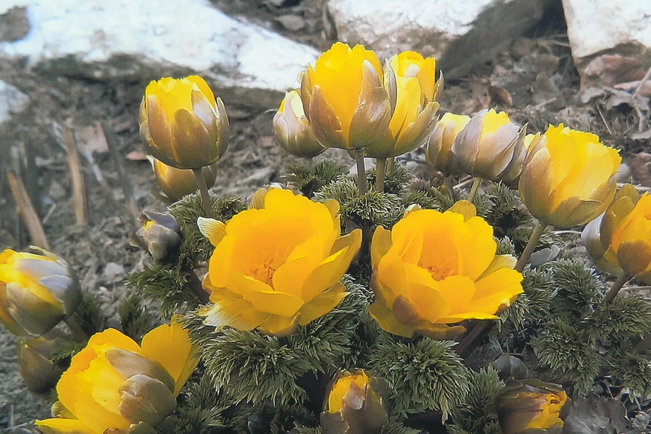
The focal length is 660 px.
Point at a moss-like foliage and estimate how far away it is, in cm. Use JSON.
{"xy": [278, 356], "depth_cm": 16.2}
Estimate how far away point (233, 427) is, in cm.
19.2
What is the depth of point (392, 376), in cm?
16.4
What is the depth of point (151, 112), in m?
0.170
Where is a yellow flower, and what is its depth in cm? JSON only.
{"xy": [277, 263], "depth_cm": 15.1}
